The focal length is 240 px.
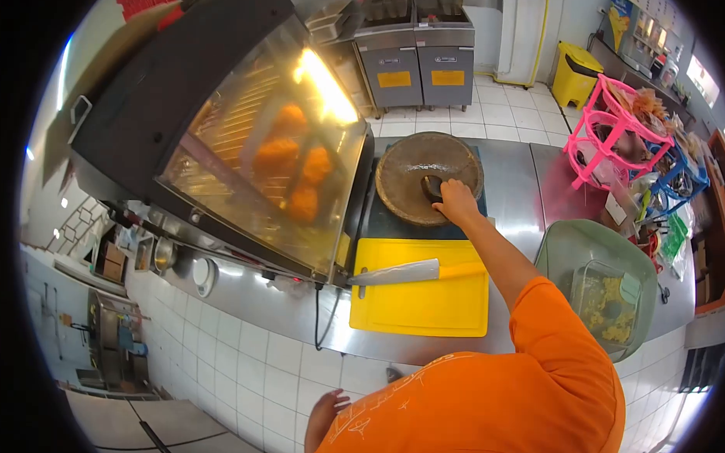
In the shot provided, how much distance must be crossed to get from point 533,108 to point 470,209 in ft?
6.896

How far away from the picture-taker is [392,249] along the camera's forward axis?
0.610 m

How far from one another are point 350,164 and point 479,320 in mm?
502

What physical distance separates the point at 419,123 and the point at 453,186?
160.5 centimetres

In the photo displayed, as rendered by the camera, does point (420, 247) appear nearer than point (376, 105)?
Yes

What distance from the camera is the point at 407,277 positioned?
1.883 feet

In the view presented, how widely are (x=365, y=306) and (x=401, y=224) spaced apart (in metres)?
0.249

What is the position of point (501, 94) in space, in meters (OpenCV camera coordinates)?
(1.313, -1.295, 1.748)

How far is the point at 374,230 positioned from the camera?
68.5 centimetres

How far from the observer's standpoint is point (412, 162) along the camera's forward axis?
0.668 meters

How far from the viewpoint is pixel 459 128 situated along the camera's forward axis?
1.732m

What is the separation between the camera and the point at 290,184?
40.8cm

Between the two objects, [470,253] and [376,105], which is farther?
[376,105]

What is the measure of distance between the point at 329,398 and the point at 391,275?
0.351m

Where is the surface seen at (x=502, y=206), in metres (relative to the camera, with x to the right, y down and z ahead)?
(0.394, -0.058, 0.589)

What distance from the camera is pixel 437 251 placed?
1.898ft

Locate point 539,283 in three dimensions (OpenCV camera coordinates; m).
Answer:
(0.274, 0.091, 0.289)

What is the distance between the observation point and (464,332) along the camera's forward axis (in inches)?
19.30

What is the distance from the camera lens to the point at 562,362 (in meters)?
0.149

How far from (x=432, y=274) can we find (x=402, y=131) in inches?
64.33

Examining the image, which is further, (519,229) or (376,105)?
(376,105)
